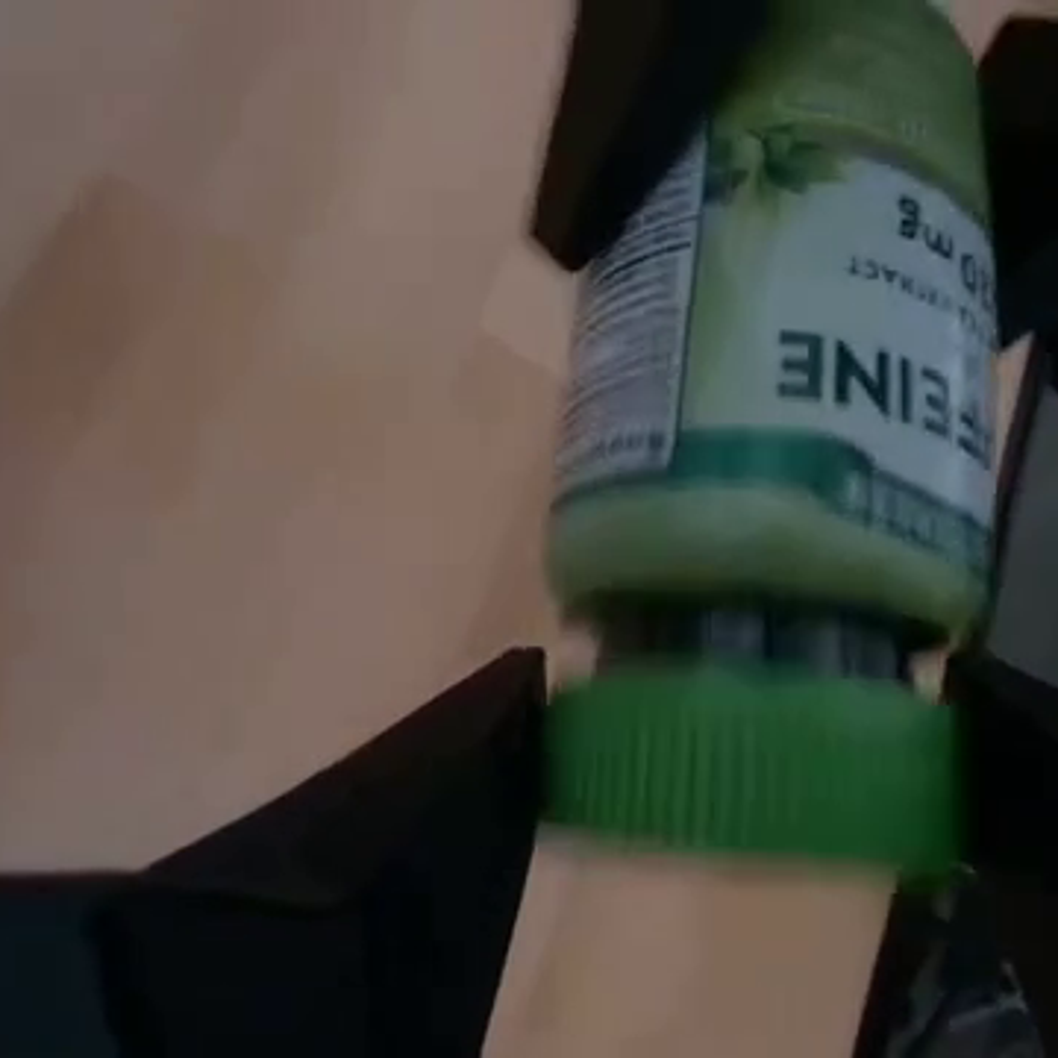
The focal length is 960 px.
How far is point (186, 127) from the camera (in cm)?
22.3
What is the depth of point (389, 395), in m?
0.252
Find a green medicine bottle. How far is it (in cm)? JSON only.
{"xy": [774, 454], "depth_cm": 9.2}
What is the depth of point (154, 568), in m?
0.215
